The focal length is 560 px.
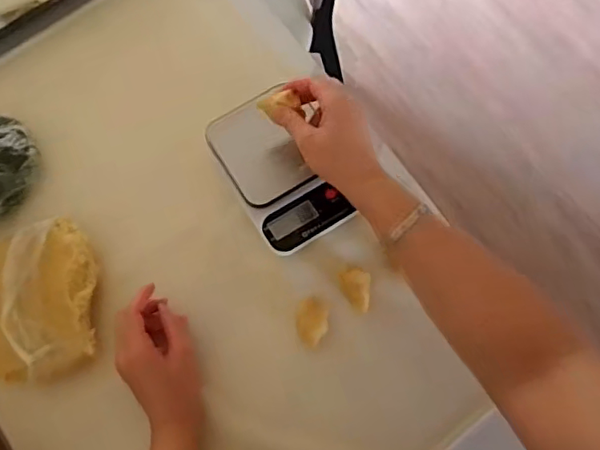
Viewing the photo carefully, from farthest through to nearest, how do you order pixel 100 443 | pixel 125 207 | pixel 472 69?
pixel 472 69 → pixel 125 207 → pixel 100 443

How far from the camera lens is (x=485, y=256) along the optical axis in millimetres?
453

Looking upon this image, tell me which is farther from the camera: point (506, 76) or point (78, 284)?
point (506, 76)

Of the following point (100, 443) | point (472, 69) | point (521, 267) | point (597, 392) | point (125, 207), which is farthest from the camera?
point (472, 69)

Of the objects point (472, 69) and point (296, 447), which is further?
point (472, 69)

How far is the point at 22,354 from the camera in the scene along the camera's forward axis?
0.548 m

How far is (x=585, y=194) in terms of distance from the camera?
137.6 centimetres

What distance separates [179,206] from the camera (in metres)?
0.664

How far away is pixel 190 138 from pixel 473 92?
103.4cm

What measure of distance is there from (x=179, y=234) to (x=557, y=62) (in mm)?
1259

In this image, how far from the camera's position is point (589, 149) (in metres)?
1.439

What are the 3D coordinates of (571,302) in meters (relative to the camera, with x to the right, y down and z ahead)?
(0.640, 0.182, 1.333)

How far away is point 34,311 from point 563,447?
489 mm

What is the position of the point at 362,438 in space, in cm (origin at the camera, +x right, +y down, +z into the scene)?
(6.2, 21.2, 55.6)

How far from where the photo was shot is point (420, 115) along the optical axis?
1.449 m

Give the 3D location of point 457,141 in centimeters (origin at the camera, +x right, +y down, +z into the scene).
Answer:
(38.6, -20.6, 138.3)

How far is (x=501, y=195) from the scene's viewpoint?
138.4 centimetres

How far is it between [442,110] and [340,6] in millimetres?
452

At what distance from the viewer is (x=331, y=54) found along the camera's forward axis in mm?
1162

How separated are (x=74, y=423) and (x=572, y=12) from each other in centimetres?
170.2

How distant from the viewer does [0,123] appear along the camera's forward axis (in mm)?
622

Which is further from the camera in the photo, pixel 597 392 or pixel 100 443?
pixel 100 443

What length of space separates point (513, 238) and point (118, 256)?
105.3cm
